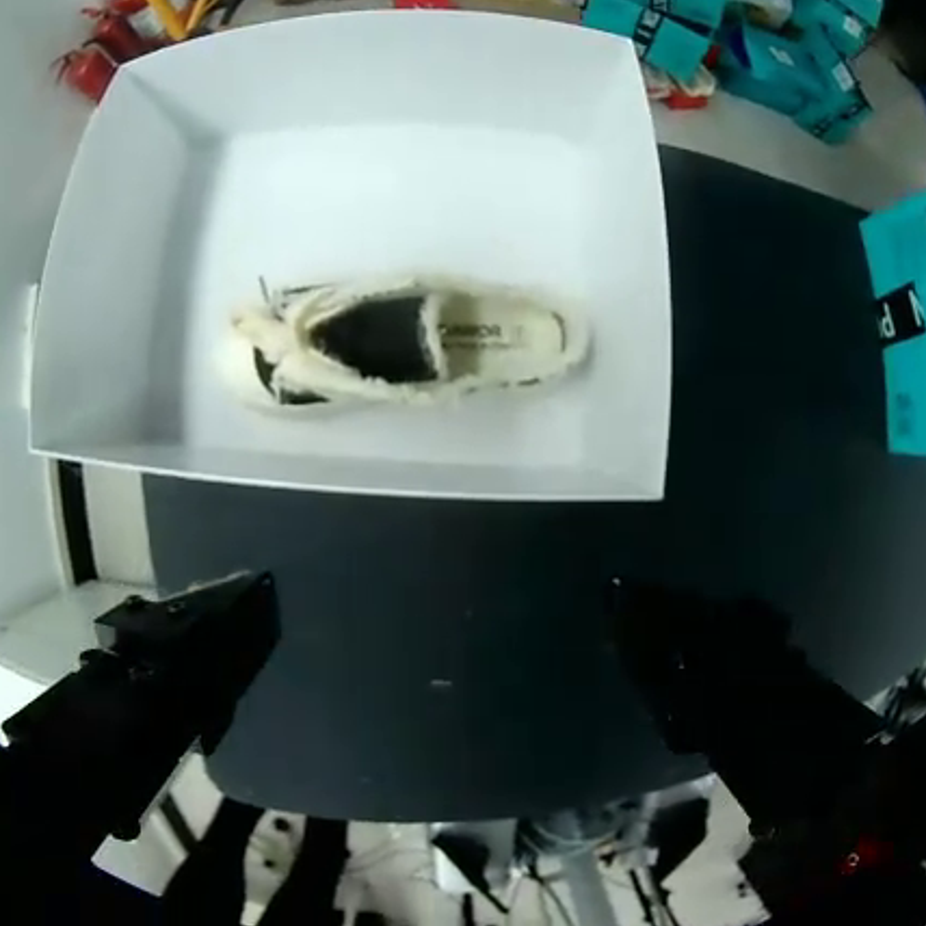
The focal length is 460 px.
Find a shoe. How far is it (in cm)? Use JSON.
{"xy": [418, 338], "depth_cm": 27.3}
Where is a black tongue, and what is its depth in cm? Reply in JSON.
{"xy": [375, 334], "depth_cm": 28.1}
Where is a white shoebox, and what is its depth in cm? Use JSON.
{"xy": [351, 143], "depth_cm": 33.7}
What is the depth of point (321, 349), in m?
0.270
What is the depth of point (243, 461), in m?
0.283
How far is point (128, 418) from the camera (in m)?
0.319
